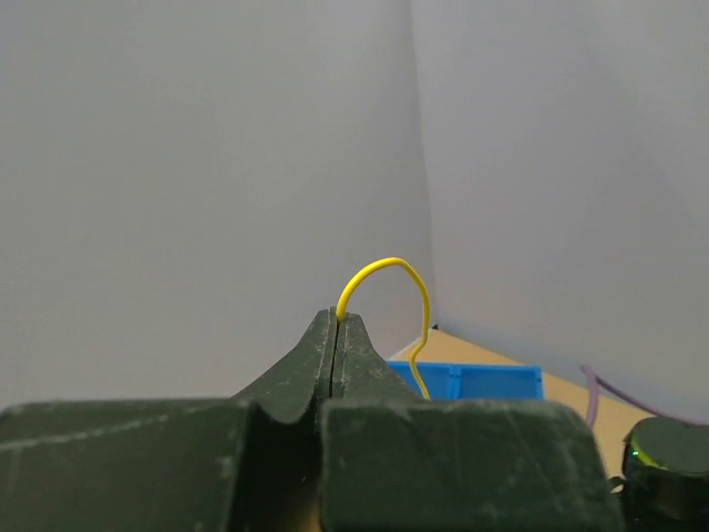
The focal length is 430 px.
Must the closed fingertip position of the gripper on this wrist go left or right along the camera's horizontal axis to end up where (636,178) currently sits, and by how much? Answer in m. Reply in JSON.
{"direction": "right", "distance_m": 0.453}

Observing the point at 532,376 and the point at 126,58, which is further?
the point at 532,376

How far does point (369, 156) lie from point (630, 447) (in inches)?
25.94

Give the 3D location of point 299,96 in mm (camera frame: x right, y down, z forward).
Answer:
(-96, -290, 716)

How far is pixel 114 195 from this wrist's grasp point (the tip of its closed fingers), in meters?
0.535

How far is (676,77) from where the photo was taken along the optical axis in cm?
60.7

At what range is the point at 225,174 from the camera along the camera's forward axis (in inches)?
26.11

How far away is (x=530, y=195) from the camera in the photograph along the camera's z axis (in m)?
0.832

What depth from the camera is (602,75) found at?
671mm

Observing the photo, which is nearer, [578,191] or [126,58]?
[126,58]

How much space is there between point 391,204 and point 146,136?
50.4 cm

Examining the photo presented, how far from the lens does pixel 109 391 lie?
0.623 m

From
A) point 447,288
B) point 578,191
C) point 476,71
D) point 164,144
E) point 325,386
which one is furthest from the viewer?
point 447,288

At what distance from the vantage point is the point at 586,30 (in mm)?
663

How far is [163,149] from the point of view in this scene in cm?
59.2

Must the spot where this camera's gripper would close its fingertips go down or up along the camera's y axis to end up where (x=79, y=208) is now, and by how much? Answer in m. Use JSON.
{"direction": "up", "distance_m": 0.096}

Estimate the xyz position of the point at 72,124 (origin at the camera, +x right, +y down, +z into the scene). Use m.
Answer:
(-0.342, -0.177, 0.514)

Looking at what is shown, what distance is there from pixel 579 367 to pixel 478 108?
0.564 metres

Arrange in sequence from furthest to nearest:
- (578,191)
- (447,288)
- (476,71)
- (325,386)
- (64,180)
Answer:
(447,288)
(476,71)
(578,191)
(64,180)
(325,386)

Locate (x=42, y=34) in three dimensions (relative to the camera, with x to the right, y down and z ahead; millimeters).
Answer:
(-349, -263, 476)

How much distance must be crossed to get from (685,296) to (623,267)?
10.0 centimetres

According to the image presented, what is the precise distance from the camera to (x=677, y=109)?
0.619 meters

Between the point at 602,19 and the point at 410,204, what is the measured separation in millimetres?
470

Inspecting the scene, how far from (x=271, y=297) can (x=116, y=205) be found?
0.978ft

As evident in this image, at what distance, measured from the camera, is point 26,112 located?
48.2cm

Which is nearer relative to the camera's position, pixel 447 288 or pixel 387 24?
pixel 387 24

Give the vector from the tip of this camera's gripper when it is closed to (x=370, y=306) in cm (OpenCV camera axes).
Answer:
(3.4, 6.0, 81.7)
